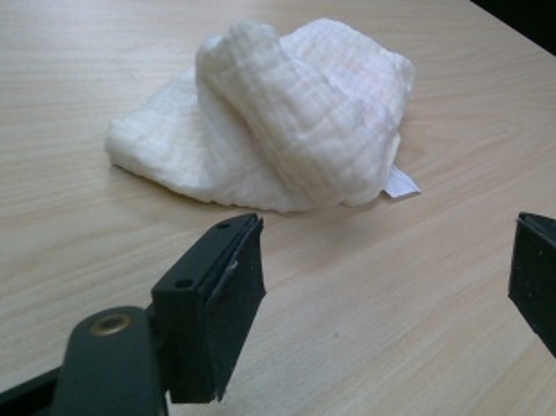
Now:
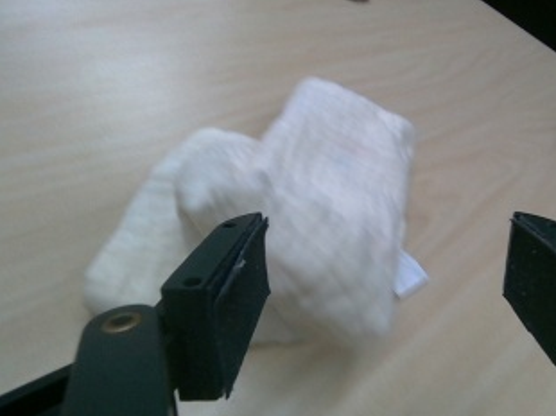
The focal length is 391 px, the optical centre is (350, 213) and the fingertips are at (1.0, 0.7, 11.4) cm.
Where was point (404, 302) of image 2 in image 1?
[395, 203]
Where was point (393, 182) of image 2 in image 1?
[391, 99]
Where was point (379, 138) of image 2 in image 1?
[380, 65]
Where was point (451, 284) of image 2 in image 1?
[441, 200]
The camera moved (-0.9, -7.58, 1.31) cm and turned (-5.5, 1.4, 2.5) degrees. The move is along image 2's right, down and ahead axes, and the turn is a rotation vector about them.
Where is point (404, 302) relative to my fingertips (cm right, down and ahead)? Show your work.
Match in image 1: (395, 203)
Lens distortion: small
Without the rotation = (395, 203) rotated by (5.5, -1.4, -2.5) degrees = (384, 164)
Disparity in y = 164 - 302 = -138 px
Pixels from centre = 164 - 213 = -49 px
Depth = (focal length * move down - pixels from centre * move ahead) / disparity = (391 * (-7.58) - (-49) * 1.31) / (-138) = (-2963.78 - (-64.19)) / (-138) = -2899.59 / (-138) = 21.0 cm
Right of the camera = (x - centre x) * depth / focal length = (404 - 350) * 21.0 / 391 = 2.9 cm
Down from the camera = (y - centre y) * depth / focal length = (302 - 213) * 21.0 / 391 = 4.8 cm
Offset = (right, down, depth) - fingertips = (2.9, 4.8, 21.0) - (1.0, 0.7, 11.4) = (1.9, 4.1, 9.6) cm
Between the fingers? no
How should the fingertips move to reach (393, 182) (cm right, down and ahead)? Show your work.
Match in image 1: (391, 99)
Lens distortion: small
Without the rotation = (391, 99) rotated by (5.5, -1.4, -2.5) degrees = (377, 56)
Disparity in y = 56 - 182 = -126 px
Pixels from centre = 56 - 213 = -157 px
Depth = (focal length * move down - pixels from centre * move ahead) / disparity = (391 * (-7.58) - (-157) * 1.31) / (-126) = (-2963.78 - (-205.67)) / (-126) = -2758.11 / (-126) = 21.9 cm
Right of the camera = (x - centre x) * depth / focal length = (393 - 350) * 21.9 / 391 = 2.4 cm
Down from the camera = (y - centre y) * depth / focal length = (182 - 213) * 21.9 / 391 = -1.7 cm
Offset = (right, down, depth) - fingertips = (2.4, -1.7, 21.9) - (1.0, 0.7, 11.4) = (1.4, -2.4, 10.5) cm
Between the fingers? no
